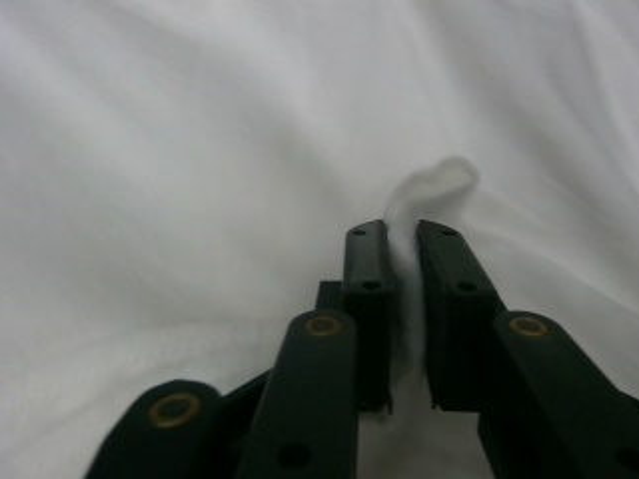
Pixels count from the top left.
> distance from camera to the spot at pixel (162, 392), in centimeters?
6.4 centimeters
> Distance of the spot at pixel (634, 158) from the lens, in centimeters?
14.4 centimeters
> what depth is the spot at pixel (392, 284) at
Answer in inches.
3.3 inches
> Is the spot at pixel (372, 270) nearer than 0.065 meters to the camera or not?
no
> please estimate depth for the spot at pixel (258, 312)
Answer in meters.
0.137 meters
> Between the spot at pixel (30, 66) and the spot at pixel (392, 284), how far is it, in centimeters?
17.7 centimeters
